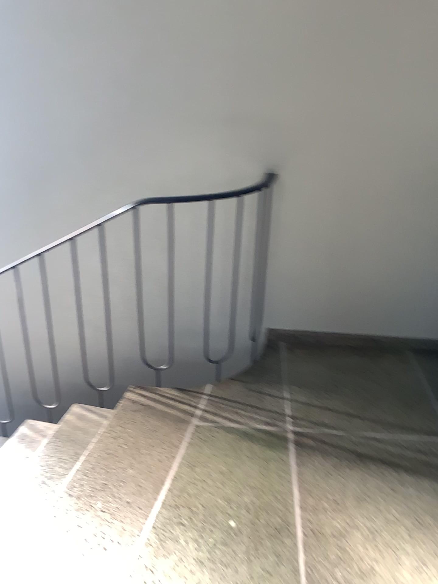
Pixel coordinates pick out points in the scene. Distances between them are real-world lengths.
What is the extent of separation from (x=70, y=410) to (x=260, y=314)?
109 centimetres

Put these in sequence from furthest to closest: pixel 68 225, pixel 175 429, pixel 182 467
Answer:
pixel 68 225 → pixel 175 429 → pixel 182 467

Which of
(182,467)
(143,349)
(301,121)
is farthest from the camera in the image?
(143,349)

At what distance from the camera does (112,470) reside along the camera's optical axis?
184 cm

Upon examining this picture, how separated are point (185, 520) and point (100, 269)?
140cm

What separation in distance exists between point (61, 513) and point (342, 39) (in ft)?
7.01

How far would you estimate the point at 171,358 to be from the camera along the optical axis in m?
2.80

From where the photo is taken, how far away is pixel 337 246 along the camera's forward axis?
7.99 feet

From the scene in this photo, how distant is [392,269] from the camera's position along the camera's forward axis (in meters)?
2.46

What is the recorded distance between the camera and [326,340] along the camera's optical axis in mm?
2656

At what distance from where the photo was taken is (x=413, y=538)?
161 centimetres

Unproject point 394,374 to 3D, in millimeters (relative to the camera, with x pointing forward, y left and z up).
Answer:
(2447, -879, -422)

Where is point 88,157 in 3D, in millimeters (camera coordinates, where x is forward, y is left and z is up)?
(2340, 630, 640)

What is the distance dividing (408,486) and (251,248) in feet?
4.19

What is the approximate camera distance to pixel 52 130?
2.30 meters

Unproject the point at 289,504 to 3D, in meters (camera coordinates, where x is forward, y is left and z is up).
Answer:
(1.72, -0.25, -0.76)

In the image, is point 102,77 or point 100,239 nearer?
point 102,77

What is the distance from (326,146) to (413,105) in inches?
15.7

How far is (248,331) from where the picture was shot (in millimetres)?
2674

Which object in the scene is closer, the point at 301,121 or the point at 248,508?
the point at 248,508

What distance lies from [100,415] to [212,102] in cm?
155

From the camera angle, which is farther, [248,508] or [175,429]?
[175,429]

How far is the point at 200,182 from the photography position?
7.75 feet
